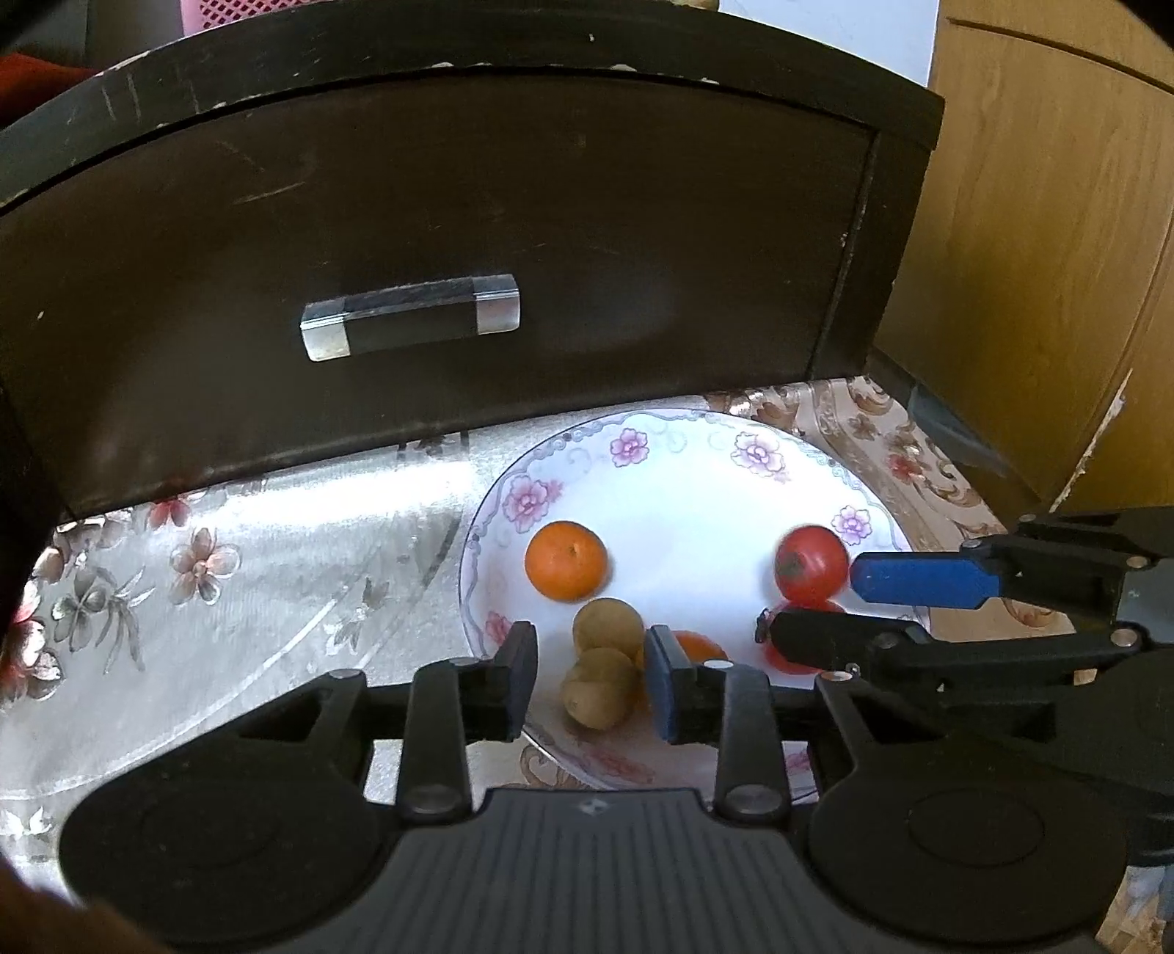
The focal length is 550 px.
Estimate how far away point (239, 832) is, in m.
0.045
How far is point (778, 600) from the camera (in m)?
0.220
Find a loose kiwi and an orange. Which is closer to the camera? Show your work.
Loose kiwi: at (600, 688), depth ≈ 16.4 cm
Orange: at (567, 560), depth ≈ 20.1 cm
Comparison: 16.4 < 20.1
Closer: loose kiwi
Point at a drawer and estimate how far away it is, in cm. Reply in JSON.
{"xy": [441, 279], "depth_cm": 21.0}
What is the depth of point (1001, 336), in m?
0.565
